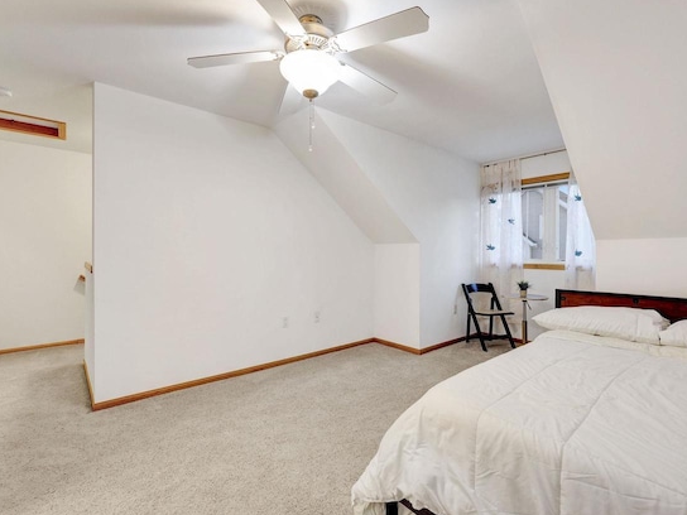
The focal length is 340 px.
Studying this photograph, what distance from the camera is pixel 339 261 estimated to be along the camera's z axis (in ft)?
12.3

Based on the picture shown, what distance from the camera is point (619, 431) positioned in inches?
40.6

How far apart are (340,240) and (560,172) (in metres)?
2.48

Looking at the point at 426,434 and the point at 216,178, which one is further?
the point at 216,178

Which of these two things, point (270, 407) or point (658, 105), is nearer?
point (658, 105)

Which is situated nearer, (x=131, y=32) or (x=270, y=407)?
(x=131, y=32)

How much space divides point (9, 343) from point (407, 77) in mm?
4672

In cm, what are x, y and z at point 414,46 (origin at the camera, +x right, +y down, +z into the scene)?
(39, -117, 186)

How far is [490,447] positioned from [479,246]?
3.57 m

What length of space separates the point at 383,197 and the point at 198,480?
8.49ft

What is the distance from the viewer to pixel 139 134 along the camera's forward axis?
2.46 meters

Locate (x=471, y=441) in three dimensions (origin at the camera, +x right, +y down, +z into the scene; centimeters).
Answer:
(42, 60, 113)

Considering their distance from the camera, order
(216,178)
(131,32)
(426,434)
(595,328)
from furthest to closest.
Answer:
(216,178)
(595,328)
(131,32)
(426,434)

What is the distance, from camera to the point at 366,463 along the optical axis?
5.78 ft

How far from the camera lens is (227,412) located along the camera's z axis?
7.53 ft

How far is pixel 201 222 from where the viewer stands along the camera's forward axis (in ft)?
9.08

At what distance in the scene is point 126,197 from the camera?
241cm

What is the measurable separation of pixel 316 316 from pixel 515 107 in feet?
8.46

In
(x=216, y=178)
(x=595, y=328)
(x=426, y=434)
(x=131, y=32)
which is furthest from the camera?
(x=216, y=178)

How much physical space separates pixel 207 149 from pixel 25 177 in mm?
2394

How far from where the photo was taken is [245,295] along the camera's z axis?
3.03 metres

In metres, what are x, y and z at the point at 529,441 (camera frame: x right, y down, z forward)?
(0.55, 0.55, 1.02)

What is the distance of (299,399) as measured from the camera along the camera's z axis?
8.22 ft
